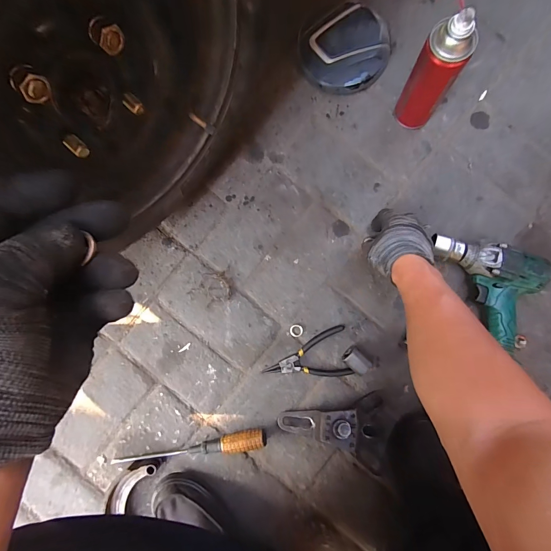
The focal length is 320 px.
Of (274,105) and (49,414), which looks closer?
(49,414)

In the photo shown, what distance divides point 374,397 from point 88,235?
0.47 metres

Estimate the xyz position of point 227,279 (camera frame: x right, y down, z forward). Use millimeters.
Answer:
(-79, 9, 528)

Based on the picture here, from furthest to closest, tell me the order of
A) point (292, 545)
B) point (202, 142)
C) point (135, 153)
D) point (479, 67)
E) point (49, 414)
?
point (479, 67) → point (292, 545) → point (202, 142) → point (135, 153) → point (49, 414)

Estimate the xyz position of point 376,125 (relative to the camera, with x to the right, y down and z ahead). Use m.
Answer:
(0.171, -0.250, 0.550)

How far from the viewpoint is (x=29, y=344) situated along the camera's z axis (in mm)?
136

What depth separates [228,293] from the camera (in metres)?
0.53

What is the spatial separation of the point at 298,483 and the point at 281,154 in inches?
21.47

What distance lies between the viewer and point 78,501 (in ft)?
1.66

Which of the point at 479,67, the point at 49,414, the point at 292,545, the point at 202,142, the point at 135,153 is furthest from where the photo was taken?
the point at 479,67

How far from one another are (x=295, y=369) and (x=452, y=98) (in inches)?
20.42

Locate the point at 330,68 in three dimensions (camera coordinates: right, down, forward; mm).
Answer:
(91, -337, 540)

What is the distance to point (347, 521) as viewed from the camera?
19.46 inches

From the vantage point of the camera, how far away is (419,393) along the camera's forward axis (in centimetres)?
32.5

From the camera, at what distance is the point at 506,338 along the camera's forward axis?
1.526 feet

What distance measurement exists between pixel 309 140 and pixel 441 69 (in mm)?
206

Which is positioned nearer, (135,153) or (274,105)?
(135,153)

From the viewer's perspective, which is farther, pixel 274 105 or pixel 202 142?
pixel 274 105

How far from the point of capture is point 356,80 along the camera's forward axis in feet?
1.78

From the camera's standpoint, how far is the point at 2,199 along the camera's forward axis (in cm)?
16.7

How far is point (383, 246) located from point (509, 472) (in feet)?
0.92

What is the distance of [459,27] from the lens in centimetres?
38.4

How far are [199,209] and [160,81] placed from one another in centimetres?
22.3
